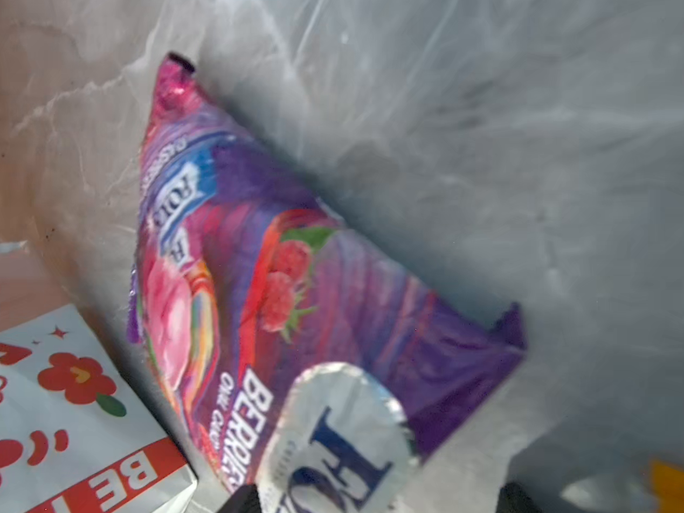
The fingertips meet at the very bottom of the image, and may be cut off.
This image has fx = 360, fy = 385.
The left-right offset of the bag near x=35, y=482 with respect to the end effector is 6 inches to the left.
The estimated depth of the bag near x=35, y=482 from the camera is 7 inches.
